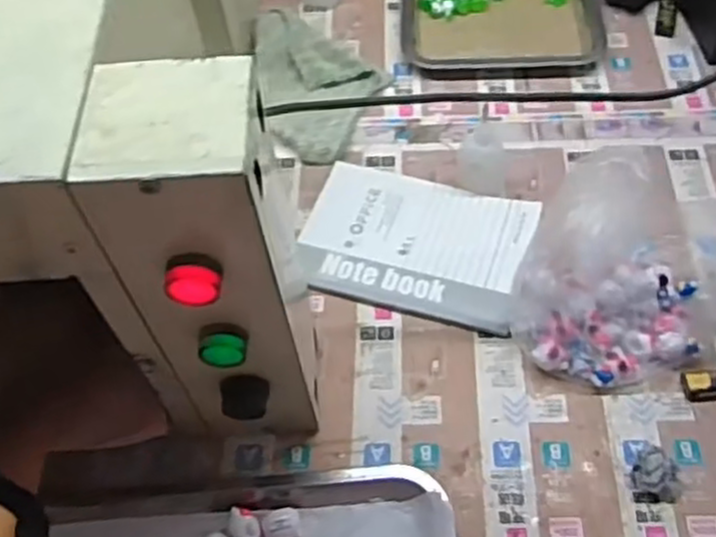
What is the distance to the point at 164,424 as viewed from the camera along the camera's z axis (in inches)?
21.75

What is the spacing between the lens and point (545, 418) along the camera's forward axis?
0.558m

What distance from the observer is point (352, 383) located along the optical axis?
588 millimetres

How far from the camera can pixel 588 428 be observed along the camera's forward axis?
0.550 metres

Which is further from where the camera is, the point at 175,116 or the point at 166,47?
the point at 166,47

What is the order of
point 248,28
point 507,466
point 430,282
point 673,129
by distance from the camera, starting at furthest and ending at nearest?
point 248,28, point 673,129, point 430,282, point 507,466

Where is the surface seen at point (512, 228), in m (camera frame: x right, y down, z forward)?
(0.135, -0.034, 0.656)

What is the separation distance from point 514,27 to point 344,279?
14.35 inches

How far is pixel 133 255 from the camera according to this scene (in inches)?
15.45

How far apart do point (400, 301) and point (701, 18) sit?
1.490 feet

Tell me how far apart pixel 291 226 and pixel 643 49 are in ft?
1.383

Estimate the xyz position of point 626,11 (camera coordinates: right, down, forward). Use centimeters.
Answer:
(29.4, -28.0, 82.7)

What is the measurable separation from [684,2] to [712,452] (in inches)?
19.75

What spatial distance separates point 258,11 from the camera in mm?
843

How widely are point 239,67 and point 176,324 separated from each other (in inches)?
5.94

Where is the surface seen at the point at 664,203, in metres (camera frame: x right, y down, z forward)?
(0.273, -0.057, 0.662)

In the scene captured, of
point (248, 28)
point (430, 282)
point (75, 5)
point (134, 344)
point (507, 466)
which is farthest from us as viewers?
point (248, 28)

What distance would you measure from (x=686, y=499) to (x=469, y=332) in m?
0.200

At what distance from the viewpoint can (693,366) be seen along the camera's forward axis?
0.579 metres

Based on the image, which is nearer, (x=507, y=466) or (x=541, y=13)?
(x=507, y=466)

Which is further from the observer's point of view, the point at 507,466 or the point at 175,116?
the point at 507,466

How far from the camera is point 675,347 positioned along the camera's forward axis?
562 mm

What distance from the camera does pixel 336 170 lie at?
0.701m
